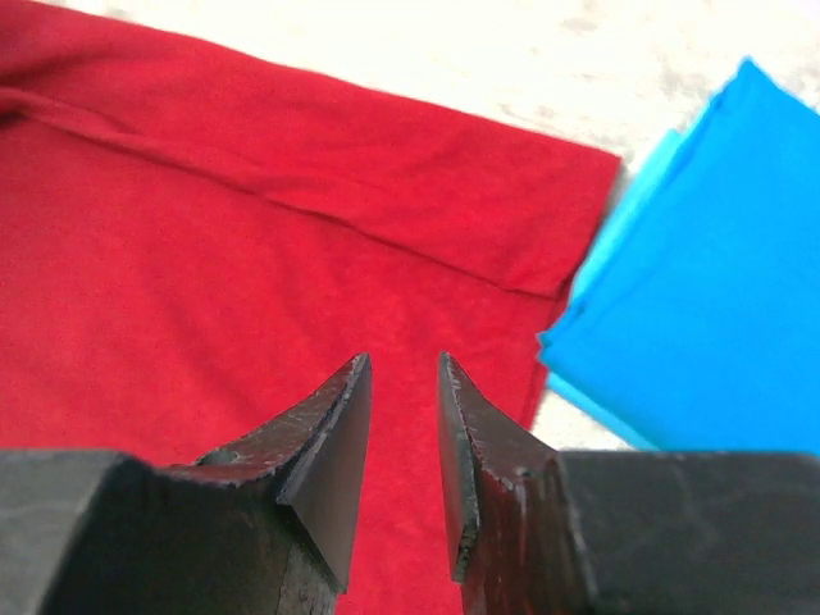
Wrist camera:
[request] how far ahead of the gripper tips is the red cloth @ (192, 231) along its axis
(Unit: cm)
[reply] 16.8 centimetres
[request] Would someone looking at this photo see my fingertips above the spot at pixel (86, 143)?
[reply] no
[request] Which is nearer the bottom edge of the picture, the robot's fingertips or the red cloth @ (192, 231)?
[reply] the robot's fingertips
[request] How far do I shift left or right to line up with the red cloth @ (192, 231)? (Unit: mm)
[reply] left by 147 millimetres
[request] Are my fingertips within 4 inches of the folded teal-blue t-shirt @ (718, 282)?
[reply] no
